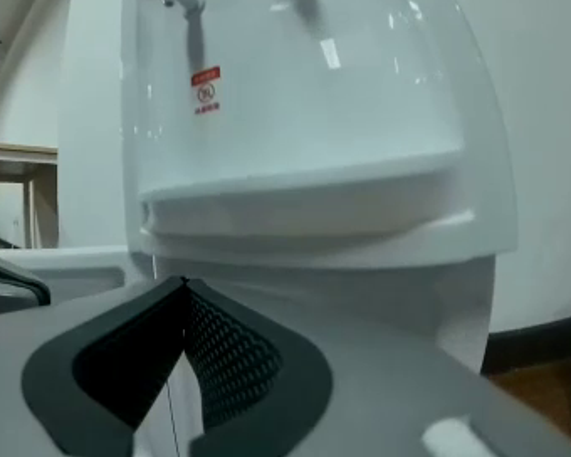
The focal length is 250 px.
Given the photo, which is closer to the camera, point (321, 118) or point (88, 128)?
point (321, 118)

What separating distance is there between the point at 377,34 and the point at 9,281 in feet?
0.920

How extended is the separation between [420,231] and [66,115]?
982 mm

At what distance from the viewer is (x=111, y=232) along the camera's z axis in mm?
536

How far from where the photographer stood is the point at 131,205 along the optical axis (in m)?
0.220

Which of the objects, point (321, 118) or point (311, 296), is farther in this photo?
point (311, 296)

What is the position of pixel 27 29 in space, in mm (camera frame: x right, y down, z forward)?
(-2723, -2119, 1219)

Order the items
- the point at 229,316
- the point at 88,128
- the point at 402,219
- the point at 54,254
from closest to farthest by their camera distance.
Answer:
the point at 229,316 → the point at 402,219 → the point at 54,254 → the point at 88,128

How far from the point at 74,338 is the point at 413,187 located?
0.153m

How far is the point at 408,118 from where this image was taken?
153 millimetres

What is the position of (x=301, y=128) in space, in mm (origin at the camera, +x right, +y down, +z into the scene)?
(14, -72, 182)

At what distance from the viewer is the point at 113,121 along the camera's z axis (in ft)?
1.588

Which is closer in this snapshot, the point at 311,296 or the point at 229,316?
the point at 229,316

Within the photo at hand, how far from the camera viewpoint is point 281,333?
0.081 meters

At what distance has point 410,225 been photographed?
140mm

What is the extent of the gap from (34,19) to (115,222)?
306.1 centimetres

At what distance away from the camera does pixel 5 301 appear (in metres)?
0.082

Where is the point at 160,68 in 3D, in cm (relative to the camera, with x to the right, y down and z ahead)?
(-12.6, -17.0, 21.0)

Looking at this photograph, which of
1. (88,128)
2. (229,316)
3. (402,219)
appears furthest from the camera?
(88,128)

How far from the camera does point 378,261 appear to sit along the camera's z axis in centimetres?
15.0

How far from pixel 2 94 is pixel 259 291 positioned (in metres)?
4.361

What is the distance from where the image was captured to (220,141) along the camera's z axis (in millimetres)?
206

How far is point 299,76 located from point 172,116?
134mm
